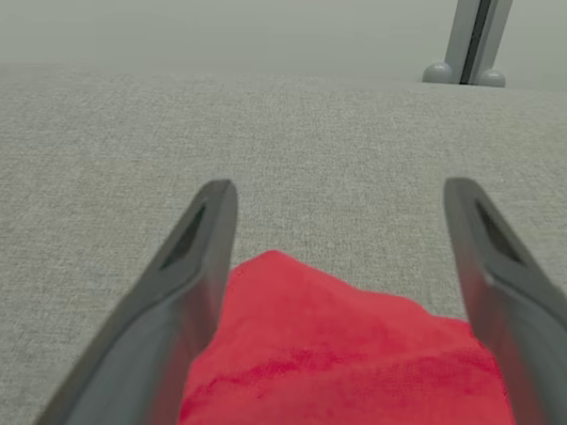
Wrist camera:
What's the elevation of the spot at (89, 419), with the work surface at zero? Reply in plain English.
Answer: Its height is 10.3 centimetres.
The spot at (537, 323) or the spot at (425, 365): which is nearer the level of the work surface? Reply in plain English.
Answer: The spot at (425, 365) is lower.
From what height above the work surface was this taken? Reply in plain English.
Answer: The camera is at 16.3 centimetres.
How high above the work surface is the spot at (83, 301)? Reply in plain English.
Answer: It's 0.0 centimetres up.
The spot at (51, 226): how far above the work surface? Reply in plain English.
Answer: It's 0.0 centimetres up.
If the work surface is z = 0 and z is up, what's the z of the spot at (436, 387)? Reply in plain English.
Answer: Its height is 2.6 centimetres.
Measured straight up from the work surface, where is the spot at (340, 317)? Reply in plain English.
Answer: It's 2.2 centimetres up.
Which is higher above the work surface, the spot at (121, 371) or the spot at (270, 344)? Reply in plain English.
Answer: The spot at (121, 371) is higher.
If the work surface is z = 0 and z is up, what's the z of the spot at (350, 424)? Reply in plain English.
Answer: It's 2.5 centimetres up.
